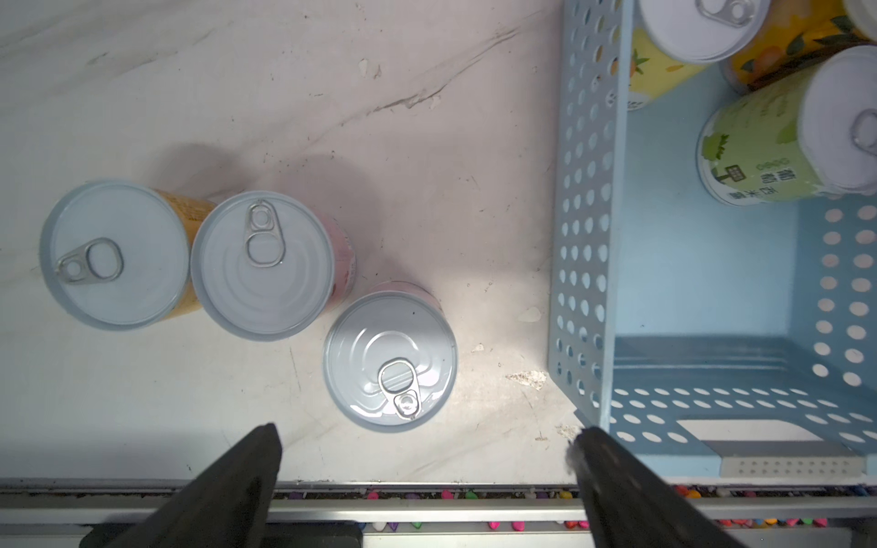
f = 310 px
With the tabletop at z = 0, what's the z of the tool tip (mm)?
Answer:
Around 136 mm.
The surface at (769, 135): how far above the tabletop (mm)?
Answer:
Around 43 mm.
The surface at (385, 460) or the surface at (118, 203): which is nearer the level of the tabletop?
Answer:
The surface at (385, 460).
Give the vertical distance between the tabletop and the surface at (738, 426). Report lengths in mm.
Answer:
Around 53 mm.
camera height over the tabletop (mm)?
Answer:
Around 227 mm.
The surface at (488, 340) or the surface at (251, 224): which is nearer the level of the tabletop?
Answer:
The surface at (488, 340).
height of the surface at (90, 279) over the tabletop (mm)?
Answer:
Around 60 mm.
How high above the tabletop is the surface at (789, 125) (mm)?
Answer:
Around 54 mm.
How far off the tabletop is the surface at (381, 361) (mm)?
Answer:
Around 59 mm.
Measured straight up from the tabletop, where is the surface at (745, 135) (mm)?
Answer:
Around 30 mm.
